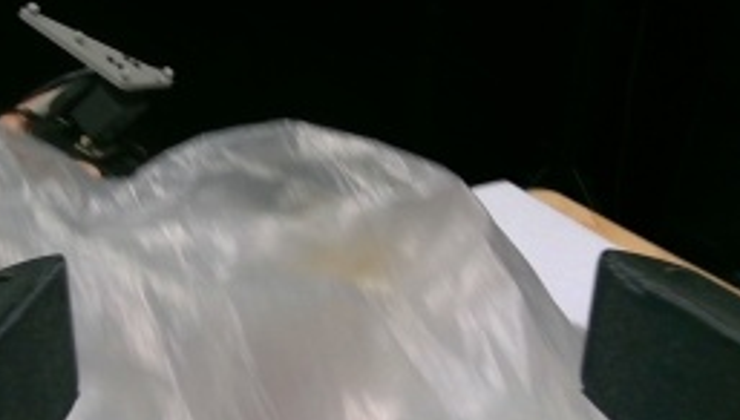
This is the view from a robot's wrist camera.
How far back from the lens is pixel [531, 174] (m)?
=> 1.622 meters
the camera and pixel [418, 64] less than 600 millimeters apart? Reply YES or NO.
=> NO
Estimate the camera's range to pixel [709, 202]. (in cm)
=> 153.6 centimeters
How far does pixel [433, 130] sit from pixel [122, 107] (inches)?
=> 44.0 inches
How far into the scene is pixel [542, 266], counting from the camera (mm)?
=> 508 millimeters
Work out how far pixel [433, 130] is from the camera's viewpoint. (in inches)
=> 56.5 inches
